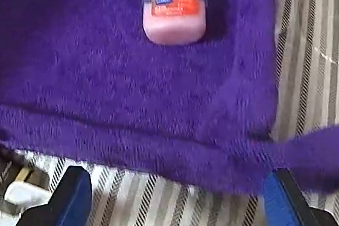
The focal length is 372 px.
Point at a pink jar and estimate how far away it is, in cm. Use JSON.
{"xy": [175, 14], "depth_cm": 19.0}
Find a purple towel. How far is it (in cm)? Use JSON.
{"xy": [51, 44], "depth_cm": 21.1}
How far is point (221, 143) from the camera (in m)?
0.136
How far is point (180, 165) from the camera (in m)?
0.140
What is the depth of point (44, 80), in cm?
19.9
